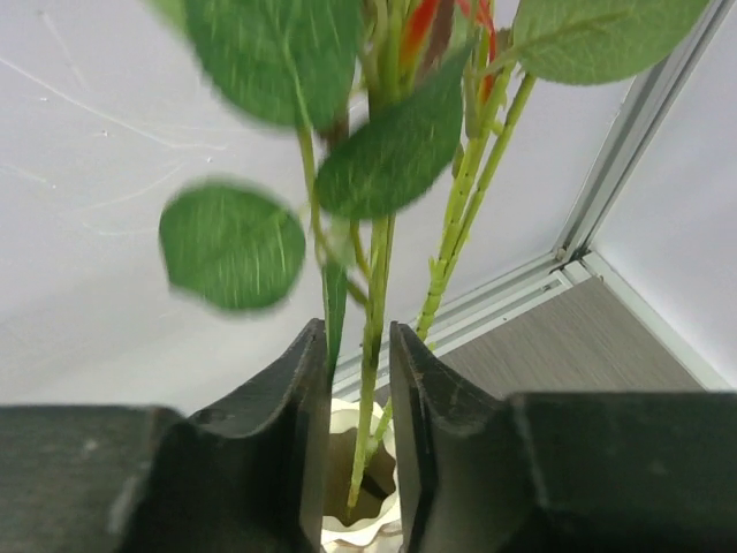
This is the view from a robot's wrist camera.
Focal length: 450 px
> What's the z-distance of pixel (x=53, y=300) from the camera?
0.297 metres
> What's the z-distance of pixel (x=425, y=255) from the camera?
0.457 metres
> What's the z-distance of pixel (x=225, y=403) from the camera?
0.083 metres
